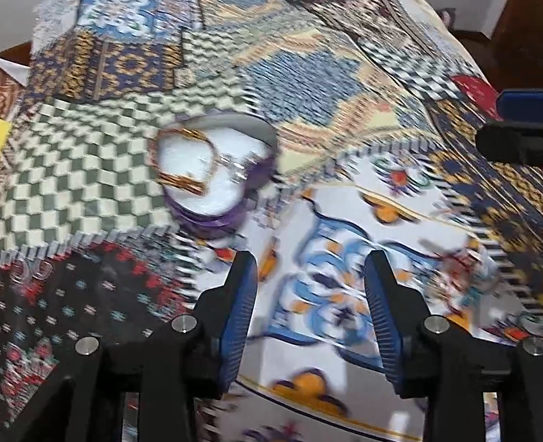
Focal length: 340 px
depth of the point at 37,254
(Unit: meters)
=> 0.228
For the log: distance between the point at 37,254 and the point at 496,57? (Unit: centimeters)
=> 238.6
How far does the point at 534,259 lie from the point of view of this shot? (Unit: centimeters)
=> 18.6
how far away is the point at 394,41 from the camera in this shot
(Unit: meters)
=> 0.479
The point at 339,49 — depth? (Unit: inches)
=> 13.9
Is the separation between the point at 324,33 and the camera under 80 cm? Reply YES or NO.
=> YES.
